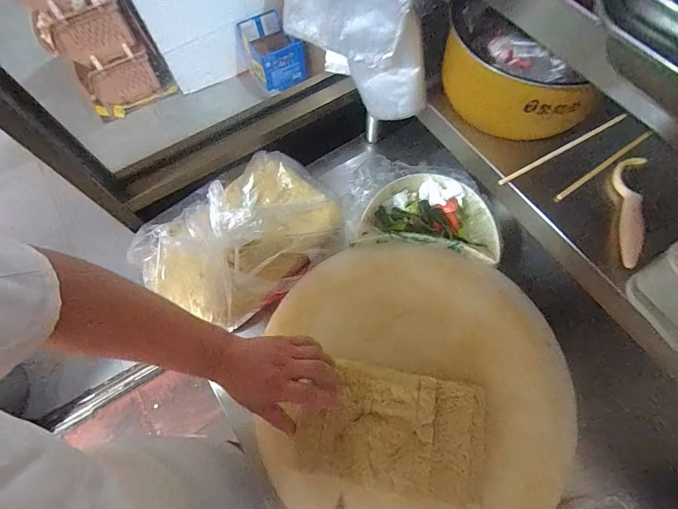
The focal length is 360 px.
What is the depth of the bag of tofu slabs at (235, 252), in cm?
62.4
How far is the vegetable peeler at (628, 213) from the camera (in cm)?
45.7
